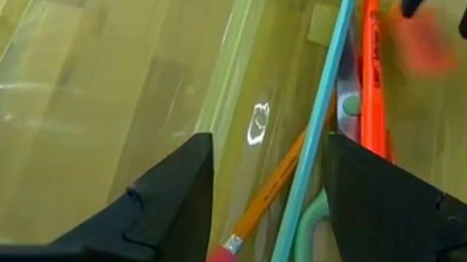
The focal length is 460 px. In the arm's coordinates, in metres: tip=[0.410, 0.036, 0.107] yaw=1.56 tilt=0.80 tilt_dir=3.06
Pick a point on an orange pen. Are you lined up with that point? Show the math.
Orange pen: at (375, 132)
Where the gripper would land if lowered vertically: (240, 225)
Gap right in the image ≈ 0.064 m
Gap up in the image ≈ 0.041 m
Image right, in the arm's axes = (cos(yaw), sin(yaw)) = (cos(1.56), sin(1.56)) = (0.011, 1.000)
Image up, in the arm's axes = (-sin(yaw), cos(yaw)) = (-1.000, 0.011)
Move = gap right * image right + gap up * image up = 0.064 * (0.011, 1.000) + 0.041 * (-1.000, 0.011) = (-0.040, 0.064) m
Goal = tip + move = (0.410, 0.036) + (-0.040, 0.064) = (0.370, 0.100) m
Distance to move = sqrt((-0.040)^2 + 0.064^2) = 0.075 m
Lined up (within 0.02 m)? 0.075 >= 0.02, so no
